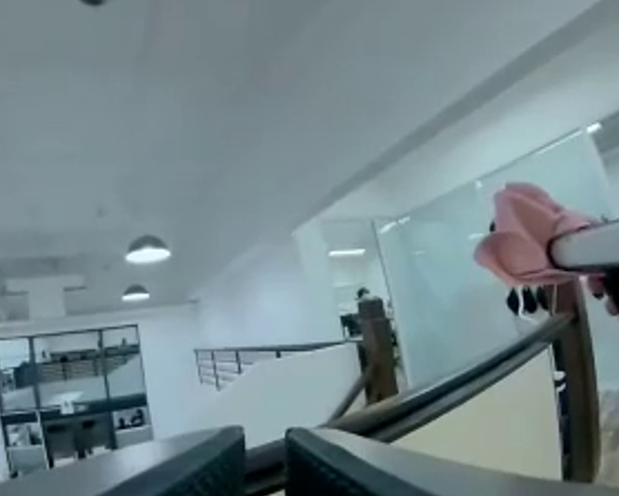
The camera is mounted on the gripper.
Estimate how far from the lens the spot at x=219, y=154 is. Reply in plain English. The camera is separated from the spot at x=219, y=154 by 4010 millimeters.
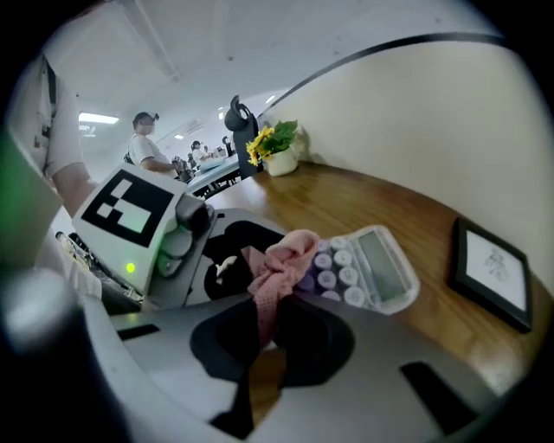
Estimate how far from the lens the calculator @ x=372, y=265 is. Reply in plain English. The camera is separated from the calculator @ x=372, y=265 by 107 millimeters.
